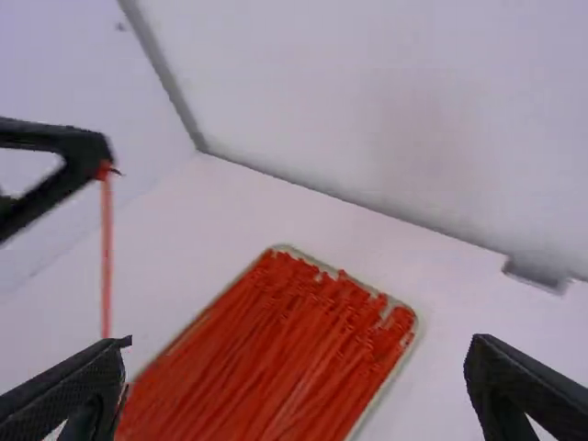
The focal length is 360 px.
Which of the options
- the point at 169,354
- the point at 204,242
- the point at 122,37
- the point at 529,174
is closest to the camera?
the point at 529,174

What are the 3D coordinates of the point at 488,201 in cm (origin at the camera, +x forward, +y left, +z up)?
(45.4, -24.4, 2.9)

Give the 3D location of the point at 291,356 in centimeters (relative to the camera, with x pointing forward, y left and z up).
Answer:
(42.0, 0.4, -15.4)

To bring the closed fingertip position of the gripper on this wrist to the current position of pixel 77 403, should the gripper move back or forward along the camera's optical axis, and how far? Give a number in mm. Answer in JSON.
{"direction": "back", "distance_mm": 19}

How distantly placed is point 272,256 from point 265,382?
0.199 meters

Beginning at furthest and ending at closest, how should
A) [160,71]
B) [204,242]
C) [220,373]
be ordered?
[160,71] → [204,242] → [220,373]

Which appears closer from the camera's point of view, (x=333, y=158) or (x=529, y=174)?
(x=529, y=174)

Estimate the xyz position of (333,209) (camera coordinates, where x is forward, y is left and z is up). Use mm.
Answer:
(611, -64, 25)

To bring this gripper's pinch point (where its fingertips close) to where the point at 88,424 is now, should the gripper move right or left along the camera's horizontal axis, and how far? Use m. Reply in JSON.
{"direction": "left", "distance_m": 0.048}

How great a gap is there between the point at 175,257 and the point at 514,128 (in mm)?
531

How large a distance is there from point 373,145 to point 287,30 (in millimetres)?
200

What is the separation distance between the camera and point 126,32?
27.49 inches

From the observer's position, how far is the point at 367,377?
1.256 feet

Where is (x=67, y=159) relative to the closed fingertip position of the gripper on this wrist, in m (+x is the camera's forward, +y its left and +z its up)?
(0.049, 0.092, 0.061)

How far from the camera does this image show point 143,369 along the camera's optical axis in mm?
472

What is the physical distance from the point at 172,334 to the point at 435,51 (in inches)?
19.11

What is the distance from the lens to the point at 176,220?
71.0 cm

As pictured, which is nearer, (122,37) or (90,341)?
(90,341)

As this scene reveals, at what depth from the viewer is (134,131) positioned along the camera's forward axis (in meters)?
0.767

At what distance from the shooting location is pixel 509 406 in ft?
0.266

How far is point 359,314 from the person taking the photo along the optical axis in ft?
1.443

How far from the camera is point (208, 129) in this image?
0.838 metres

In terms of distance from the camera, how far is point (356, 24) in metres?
0.419

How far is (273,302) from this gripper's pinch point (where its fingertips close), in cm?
40.1

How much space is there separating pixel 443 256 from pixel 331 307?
0.553 ft

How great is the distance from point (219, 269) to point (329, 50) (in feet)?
1.179

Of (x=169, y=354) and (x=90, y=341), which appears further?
(x=90, y=341)
